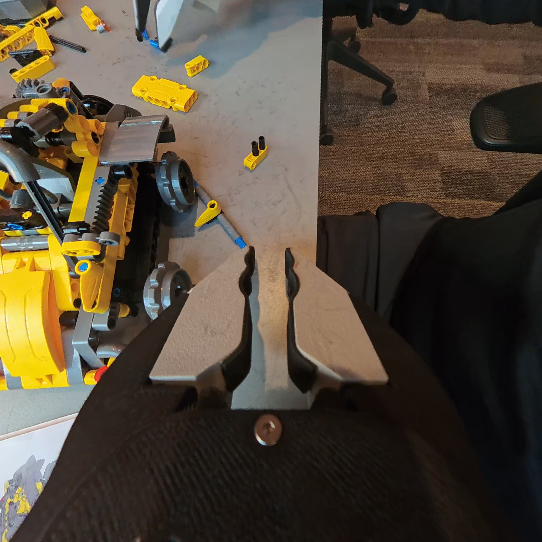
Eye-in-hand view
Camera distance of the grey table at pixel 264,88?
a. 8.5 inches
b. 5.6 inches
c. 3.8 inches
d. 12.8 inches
a
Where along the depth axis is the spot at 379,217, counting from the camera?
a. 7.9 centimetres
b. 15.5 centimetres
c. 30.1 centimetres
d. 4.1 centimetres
c
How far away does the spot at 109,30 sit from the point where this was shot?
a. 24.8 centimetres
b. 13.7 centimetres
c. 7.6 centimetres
a
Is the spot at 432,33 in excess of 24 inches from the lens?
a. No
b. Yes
b
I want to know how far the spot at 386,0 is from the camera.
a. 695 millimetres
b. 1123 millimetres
a
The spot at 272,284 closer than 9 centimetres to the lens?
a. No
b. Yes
a
